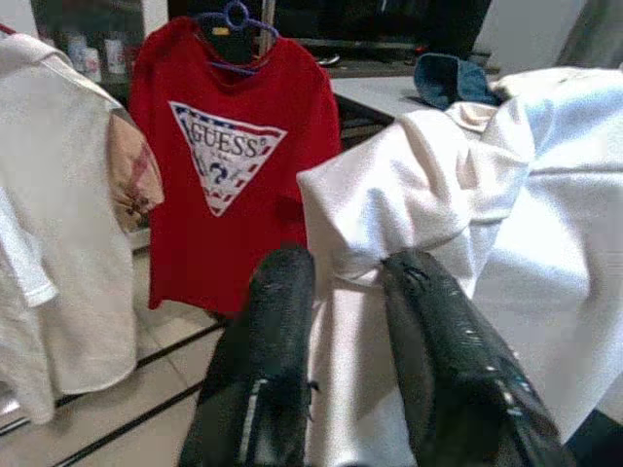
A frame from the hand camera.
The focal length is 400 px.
Prompt: Estimate the distance that separates point (274, 152) and point (486, 352).
1: 756 mm 2: 533 mm
Response: 1: 756 mm

Prompt: distance point (285, 157) and point (144, 188)
1: 323 mm 2: 73 mm 3: 680 mm 4: 153 mm
Response: 1: 323 mm

Prompt: Distance of point (285, 157) from the lens?
1: 202 mm 2: 400 mm 3: 789 mm
Response: 3: 789 mm

Prompt: How far off is point (231, 63) from whoever took this picture?
1: 716 mm 2: 1421 mm
Response: 1: 716 mm

Prompt: Depth check: which is nearer the camera, point (7, 218) or point (245, 125)?
1: point (7, 218) 2: point (245, 125)
Response: 1: point (7, 218)

Prompt: How far does the camera sit from point (486, 352)?
1: 6 mm 2: 62 mm 3: 29 mm 4: 13 mm
Response: 2: 62 mm

Prompt: Which is closer to the camera if you compare point (144, 188) and point (274, 152)?
1: point (274, 152) 2: point (144, 188)
Response: 2: point (144, 188)

